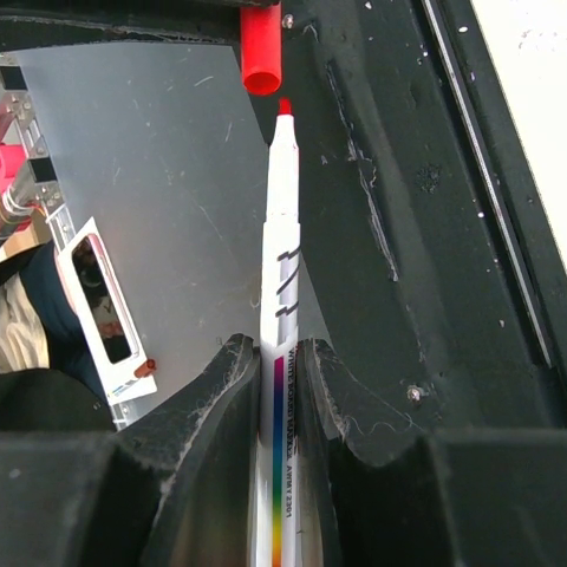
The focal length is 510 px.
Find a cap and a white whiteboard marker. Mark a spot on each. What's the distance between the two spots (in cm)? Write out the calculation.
Cap: at (260, 49), depth ~ 13.9 cm
White whiteboard marker: at (278, 320), depth ~ 13.4 cm
Difference across the image ~ 7.4 cm
Depth difference = 13.9 - 13.4 = 0.5 cm
Distance = sqrt(difference across the image**2 + depth difference**2) = sqrt(7.4**2 + 0.5**2) = 7.4 cm
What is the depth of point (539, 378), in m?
0.263
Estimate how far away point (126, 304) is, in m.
0.586
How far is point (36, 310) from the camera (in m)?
0.947
